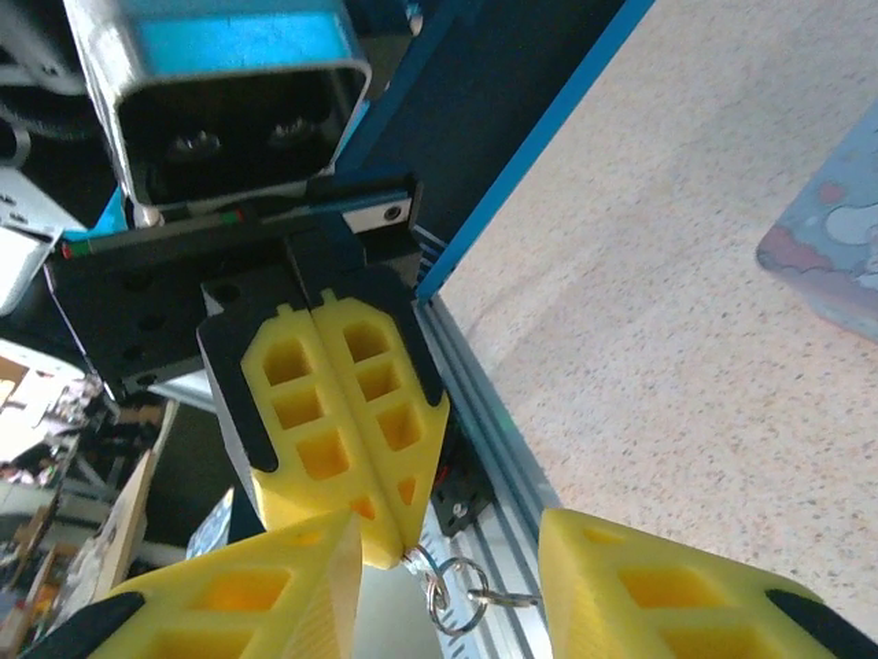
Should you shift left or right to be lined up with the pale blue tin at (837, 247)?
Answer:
Right, I think.
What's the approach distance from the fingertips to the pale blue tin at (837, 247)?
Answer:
Something like 19.8 centimetres.
